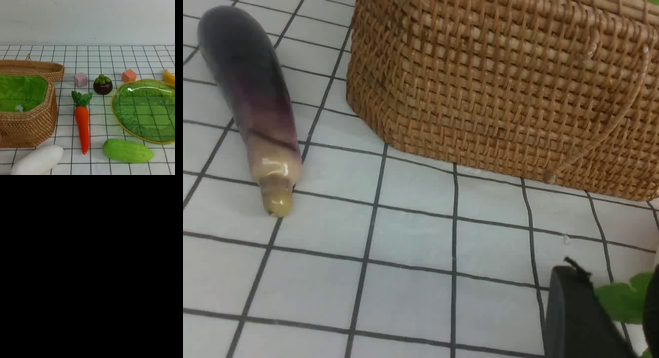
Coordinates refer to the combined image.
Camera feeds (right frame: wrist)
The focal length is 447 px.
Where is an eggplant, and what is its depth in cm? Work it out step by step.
Pixel: (250, 99)
Endpoints: (233, 118), (288, 95)
Size in the image = sqrt((288 - 233)^2 + (118 - 95)^2) = 60 px
True size ≈ 3.4 cm
Depth = focal length * true size / size in the image = 447 * 3.4 / 60 = 25.3 cm
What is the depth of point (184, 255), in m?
0.21
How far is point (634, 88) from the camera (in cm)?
23.9
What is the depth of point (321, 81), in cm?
32.8
